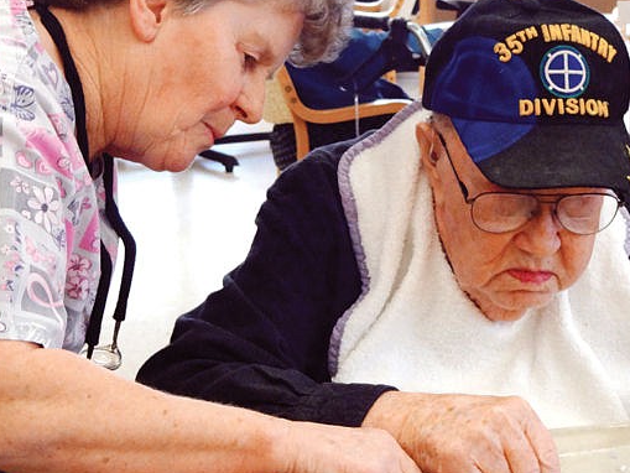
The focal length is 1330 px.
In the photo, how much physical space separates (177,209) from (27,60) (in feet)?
15.3

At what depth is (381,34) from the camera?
462cm

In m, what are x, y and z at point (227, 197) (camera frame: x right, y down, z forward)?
(-0.40, -0.18, 6.11)

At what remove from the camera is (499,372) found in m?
1.67

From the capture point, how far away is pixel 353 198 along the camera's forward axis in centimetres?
164

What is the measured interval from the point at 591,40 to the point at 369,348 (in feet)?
1.51

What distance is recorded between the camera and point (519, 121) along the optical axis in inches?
56.6

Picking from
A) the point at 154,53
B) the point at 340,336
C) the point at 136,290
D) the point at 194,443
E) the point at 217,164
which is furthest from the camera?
the point at 217,164

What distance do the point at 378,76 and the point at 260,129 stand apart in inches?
118

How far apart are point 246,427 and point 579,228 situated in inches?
20.2

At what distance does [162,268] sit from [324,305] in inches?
133

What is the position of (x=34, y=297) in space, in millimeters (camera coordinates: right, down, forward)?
(-233, 51, 1121)

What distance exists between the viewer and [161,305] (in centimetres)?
452

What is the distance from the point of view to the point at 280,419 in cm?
126

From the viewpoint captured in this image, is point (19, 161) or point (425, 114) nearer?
point (19, 161)

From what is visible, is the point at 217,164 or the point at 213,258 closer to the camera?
the point at 213,258

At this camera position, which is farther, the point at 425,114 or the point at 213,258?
the point at 213,258

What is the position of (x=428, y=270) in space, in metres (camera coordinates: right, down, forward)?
(0.14, 0.04, 1.67)

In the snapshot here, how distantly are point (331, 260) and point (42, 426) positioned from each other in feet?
2.04

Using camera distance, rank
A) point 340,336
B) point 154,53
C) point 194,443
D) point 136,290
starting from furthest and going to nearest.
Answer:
point 136,290
point 340,336
point 154,53
point 194,443

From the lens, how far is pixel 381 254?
5.40ft

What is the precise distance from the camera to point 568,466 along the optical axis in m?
1.36

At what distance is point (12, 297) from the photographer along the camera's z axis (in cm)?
110
